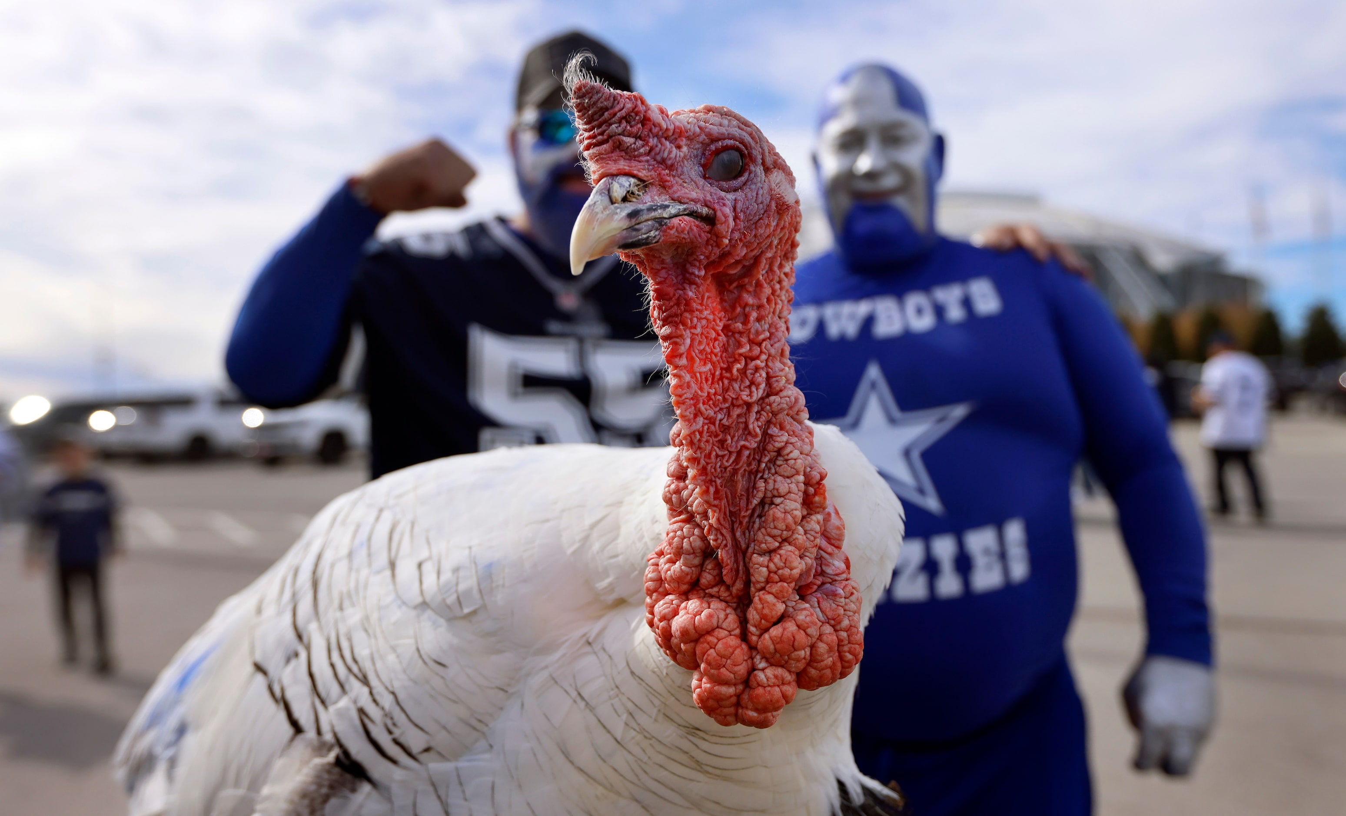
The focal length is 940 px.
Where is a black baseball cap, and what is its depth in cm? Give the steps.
Position in the image: (555, 68)
Endpoints: (518, 77), (623, 57)
Size in the image = √((623 − 518)² + (77 − 57)²) = 107 px
Real size ≈ 15.6 cm
Depth = focal length × real size / size in the image = 940 × 15.6 / 107 = 137.0 cm
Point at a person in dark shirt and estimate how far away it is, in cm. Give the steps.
Position in the image: (474, 300)
Endpoints: (232, 341), (1059, 247)
Size in the image = √((1059 − 232)² + (341 − 247)²) = 832 px
Real size ≈ 115.2 cm
Depth = focal length × real size / size in the image = 940 × 115.2 / 832 = 130.2 cm
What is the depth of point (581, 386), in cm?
130.2
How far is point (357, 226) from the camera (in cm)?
119.3
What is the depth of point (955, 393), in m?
1.177
